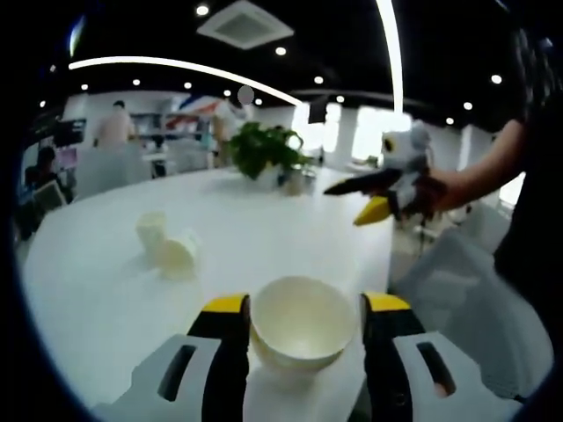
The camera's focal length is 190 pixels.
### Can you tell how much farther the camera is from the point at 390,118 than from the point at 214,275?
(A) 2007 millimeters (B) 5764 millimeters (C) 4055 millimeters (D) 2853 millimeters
C

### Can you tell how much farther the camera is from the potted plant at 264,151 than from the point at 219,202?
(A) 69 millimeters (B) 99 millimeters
B

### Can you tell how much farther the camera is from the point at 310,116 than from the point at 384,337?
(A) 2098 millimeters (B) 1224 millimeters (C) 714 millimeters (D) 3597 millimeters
A

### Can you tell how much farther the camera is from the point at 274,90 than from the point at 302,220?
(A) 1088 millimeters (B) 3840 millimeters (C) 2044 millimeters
B

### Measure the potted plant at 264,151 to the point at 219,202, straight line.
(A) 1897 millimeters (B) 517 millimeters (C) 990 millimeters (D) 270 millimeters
D

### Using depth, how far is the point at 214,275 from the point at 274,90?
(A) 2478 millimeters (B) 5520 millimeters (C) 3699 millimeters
B

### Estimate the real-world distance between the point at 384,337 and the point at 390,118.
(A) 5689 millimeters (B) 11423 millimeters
A

